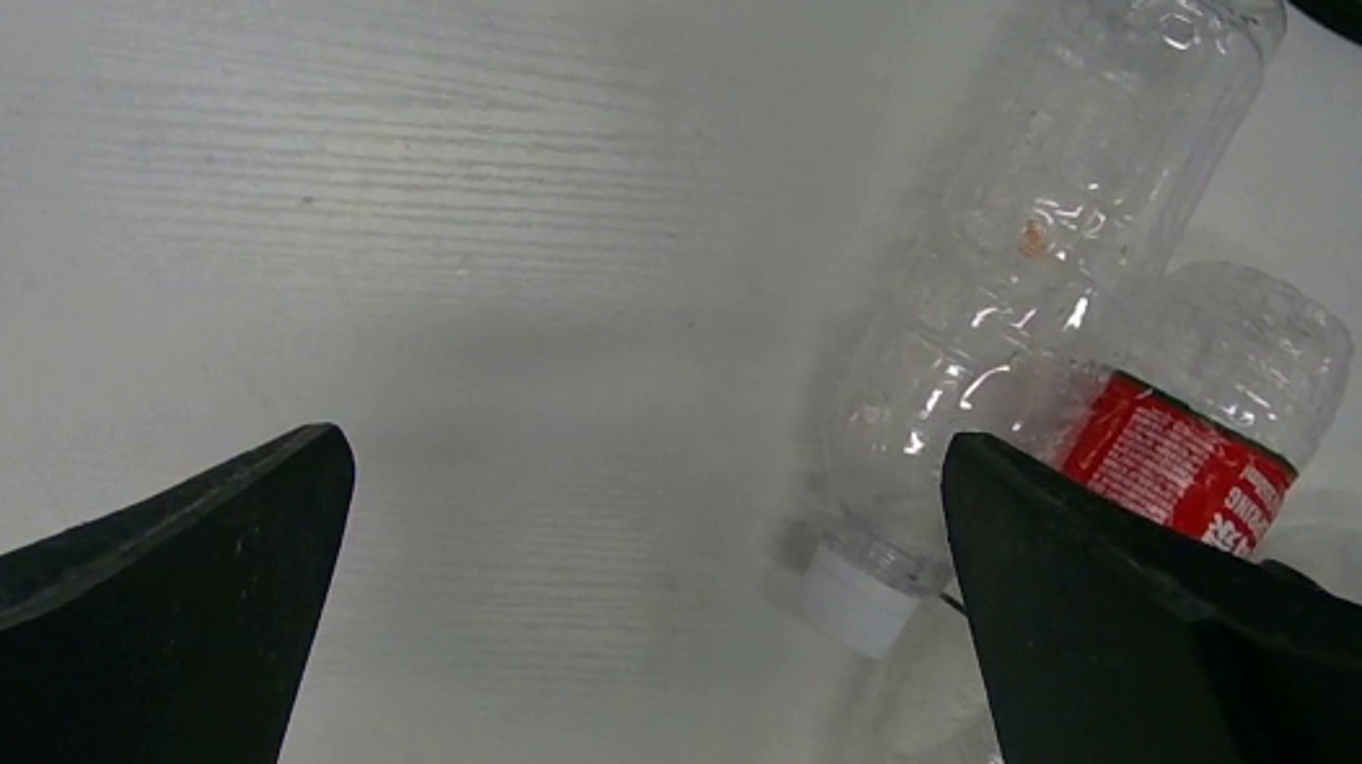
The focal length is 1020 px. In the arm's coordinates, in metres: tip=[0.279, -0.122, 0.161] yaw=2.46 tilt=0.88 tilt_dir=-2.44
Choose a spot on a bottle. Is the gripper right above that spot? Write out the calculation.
Bottle: pixel (1140, 78)
Going straight down, the gripper lands at: (555, 379)
Error right in the picture: about 0.180 m
Error up in the picture: about 0.092 m
Picture right, in the arm's axes = (cos(yaw), sin(yaw)) = (cos(2.46), sin(2.46)) = (-0.777, 0.630)
Picture up, in the arm's axes = (-sin(yaw), cos(yaw)) = (-0.630, -0.777)
Move = error right * picture right + error up * picture up = 0.180 * (-0.777, 0.630) + 0.092 * (-0.630, -0.777) = (-0.198, 0.042) m
Goal = tip + move = (0.279, -0.122) + (-0.198, 0.042) = (0.081, -0.080) m
Distance to move = sqrt((-0.198)^2 + 0.042^2) = 0.202 m
Lined up (within 0.02 m)? 0.202 >= 0.02, so no
